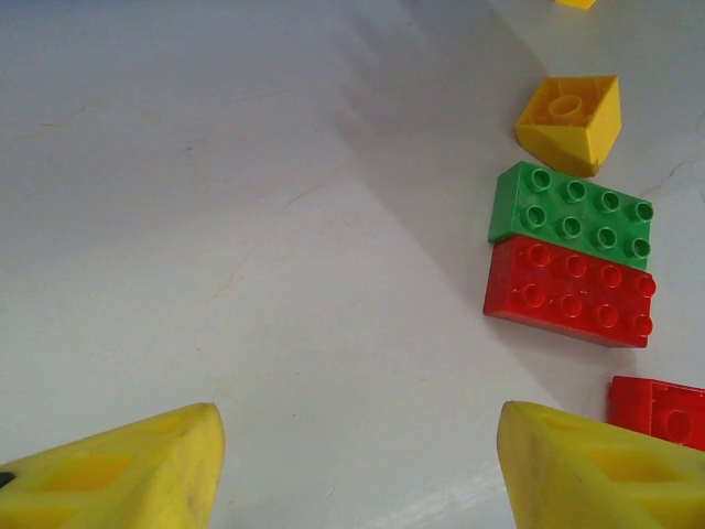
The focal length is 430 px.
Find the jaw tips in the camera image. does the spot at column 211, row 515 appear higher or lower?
lower
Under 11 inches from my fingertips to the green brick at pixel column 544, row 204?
yes
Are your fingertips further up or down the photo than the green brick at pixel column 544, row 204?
down
